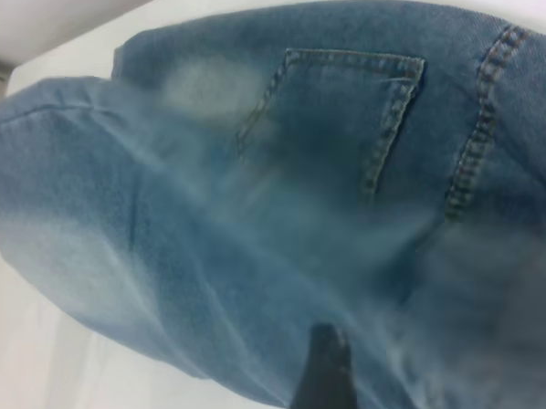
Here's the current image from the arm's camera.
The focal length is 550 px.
Estimate how far the surface at 111,395 lies from the surface at 191,386 in the physical scene.
Options: 124 mm | 56 mm | 271 mm
Answer:
124 mm
How distant is the surface at 87,393 from the surface at 538,15?
Options: 462 mm | 715 mm
Answer:
462 mm
I need to know if the surface at 87,393 is closer than 400 mm to the camera.
Options: No | Yes
Answer:
No
Of the surface at 10,50 and the surface at 192,401, which is a longer way from the camera?
Options: the surface at 192,401 | the surface at 10,50
Answer:
the surface at 10,50
What's the range from the camera to the surface at 538,15?
Options: 446 mm | 822 mm | 242 mm
Answer:
242 mm
Which is the closer of the two, the surface at 111,395 or the surface at 191,386?
Options: the surface at 191,386 | the surface at 111,395
Answer:
the surface at 191,386
